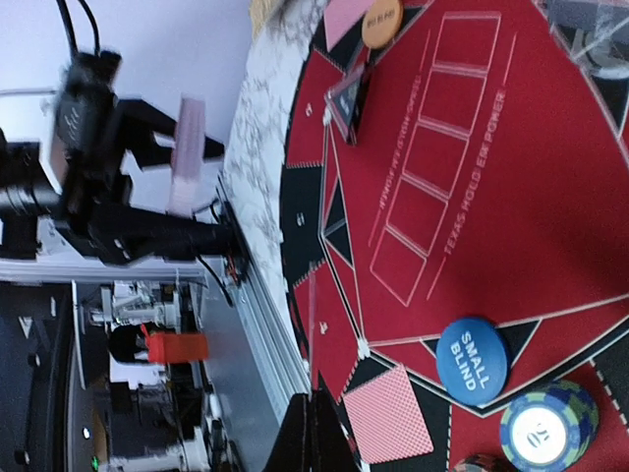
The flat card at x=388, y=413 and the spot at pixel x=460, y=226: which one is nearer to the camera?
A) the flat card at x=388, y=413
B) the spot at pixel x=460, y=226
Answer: B
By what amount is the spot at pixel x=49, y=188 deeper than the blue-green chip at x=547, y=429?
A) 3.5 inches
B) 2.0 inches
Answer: A
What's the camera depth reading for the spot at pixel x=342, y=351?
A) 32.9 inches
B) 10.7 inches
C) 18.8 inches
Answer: B
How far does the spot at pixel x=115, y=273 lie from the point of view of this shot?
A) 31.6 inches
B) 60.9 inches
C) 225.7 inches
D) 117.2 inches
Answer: A
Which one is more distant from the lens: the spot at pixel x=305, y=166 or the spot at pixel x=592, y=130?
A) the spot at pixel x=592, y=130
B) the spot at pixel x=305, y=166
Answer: B
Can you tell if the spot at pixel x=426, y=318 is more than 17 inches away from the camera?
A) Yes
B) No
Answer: B
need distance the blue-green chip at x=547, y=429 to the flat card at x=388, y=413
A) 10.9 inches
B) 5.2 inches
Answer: B
